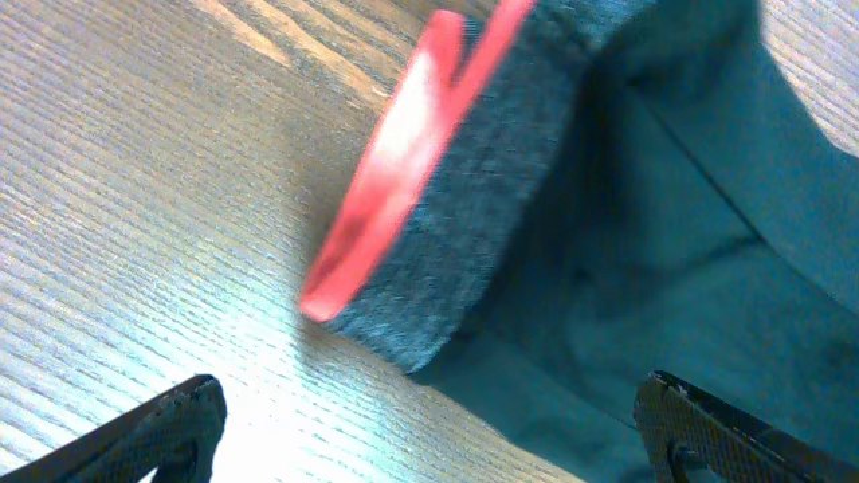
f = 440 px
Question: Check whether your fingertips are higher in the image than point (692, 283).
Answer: No.

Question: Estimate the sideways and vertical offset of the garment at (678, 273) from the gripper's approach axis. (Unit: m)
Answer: In the gripper frame, pointing the fingers straight at the garment at (678, 273) calls for a shift of 0.112 m to the right and 0.027 m down.

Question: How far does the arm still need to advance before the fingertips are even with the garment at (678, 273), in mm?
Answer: In the gripper's forward direction, the gap from the tips to the garment at (678, 273) measures 100 mm.

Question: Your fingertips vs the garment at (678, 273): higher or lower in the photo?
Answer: In the photo, the fingertips appear lower than the garment at (678, 273).

